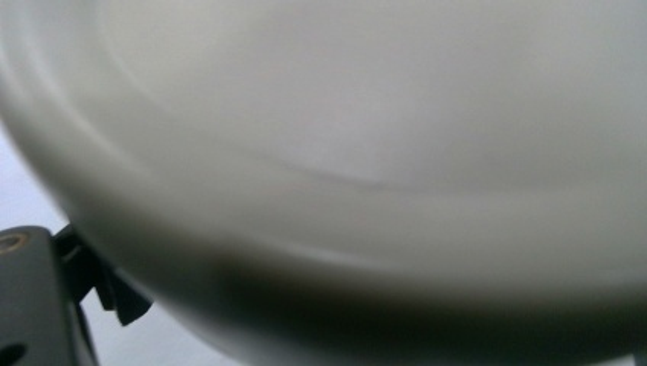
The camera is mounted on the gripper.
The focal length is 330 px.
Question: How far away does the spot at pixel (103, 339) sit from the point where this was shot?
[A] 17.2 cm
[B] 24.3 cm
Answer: [A]

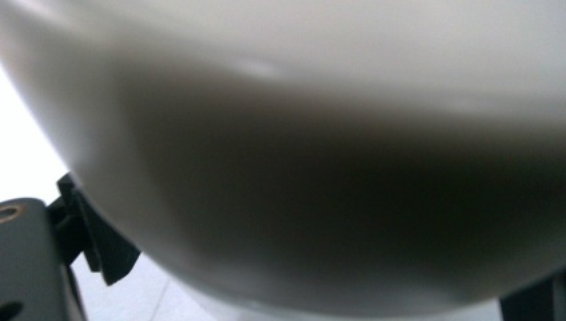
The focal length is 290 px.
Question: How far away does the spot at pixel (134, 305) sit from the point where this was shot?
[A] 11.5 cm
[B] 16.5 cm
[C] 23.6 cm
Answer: [B]

